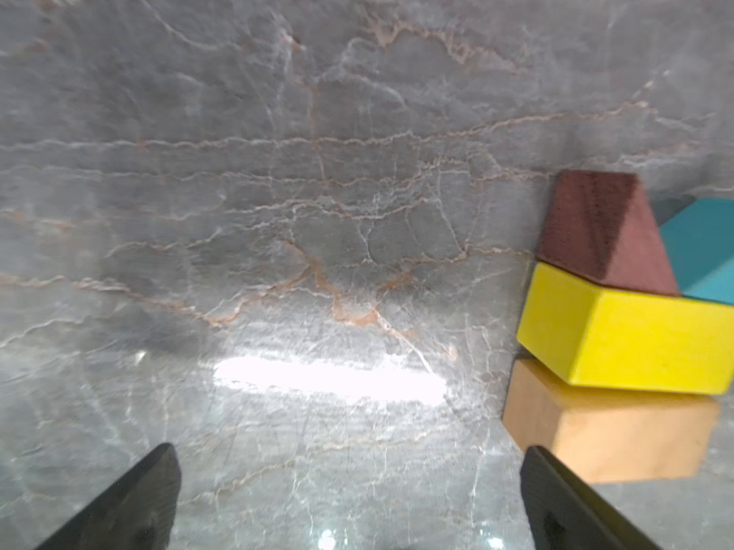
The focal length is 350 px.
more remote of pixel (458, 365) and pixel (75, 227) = pixel (458, 365)
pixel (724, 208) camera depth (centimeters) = 12.2
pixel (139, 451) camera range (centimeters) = 12.1
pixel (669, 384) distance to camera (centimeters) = 11.8
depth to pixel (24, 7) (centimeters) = 8.1
